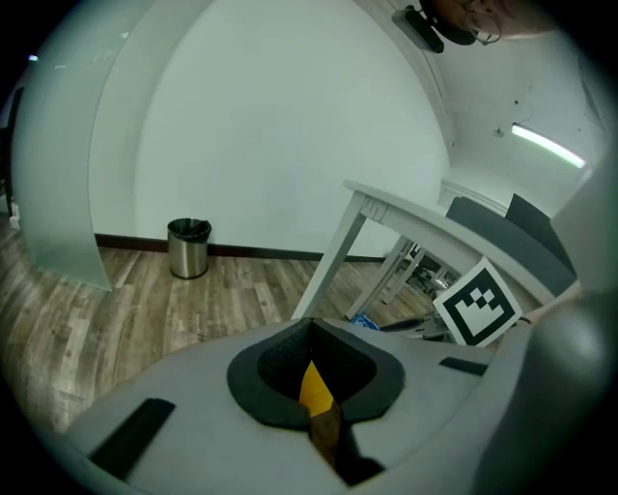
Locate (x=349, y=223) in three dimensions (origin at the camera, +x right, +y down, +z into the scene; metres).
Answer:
(0.115, -0.066, 0.419)

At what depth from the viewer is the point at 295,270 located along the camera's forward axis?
1250 mm

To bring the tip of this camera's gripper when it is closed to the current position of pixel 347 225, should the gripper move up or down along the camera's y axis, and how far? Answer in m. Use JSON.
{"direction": "up", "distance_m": 0.115}

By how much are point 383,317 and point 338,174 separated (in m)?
1.299

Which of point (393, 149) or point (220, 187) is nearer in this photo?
point (220, 187)

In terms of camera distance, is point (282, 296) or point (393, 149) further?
point (393, 149)

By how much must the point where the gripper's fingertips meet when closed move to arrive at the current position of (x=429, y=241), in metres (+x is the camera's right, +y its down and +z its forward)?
(0.232, -0.064, 0.136)

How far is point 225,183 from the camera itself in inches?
30.77

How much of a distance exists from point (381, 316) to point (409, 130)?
6.753 ft

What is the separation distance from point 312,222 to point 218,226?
75.0 centimetres

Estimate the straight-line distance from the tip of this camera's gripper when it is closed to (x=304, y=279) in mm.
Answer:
1095

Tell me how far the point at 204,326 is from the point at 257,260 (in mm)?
667

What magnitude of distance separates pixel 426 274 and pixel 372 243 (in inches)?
66.46

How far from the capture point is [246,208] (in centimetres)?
93.2

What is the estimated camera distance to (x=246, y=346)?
60 millimetres

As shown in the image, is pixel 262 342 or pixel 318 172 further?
pixel 318 172

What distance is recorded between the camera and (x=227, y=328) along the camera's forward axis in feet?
1.914

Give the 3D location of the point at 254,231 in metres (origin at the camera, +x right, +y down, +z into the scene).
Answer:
(-0.419, -0.111, 1.053)

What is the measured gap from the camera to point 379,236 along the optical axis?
1.890 meters

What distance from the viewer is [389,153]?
50.24 inches

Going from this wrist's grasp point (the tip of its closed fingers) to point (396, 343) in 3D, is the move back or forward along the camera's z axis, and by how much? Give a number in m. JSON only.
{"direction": "back", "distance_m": 0.050}

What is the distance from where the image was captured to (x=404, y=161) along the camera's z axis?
4.765 feet

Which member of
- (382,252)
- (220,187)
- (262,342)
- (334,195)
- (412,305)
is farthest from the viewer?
(382,252)

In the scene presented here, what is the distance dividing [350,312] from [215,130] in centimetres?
142.4

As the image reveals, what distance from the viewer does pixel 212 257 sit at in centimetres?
94.6

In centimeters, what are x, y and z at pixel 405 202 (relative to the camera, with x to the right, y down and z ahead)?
(20.3, -9.4, 27.3)

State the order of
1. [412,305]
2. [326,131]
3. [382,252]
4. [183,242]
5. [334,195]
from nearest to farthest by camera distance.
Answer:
1. [183,242]
2. [326,131]
3. [334,195]
4. [412,305]
5. [382,252]
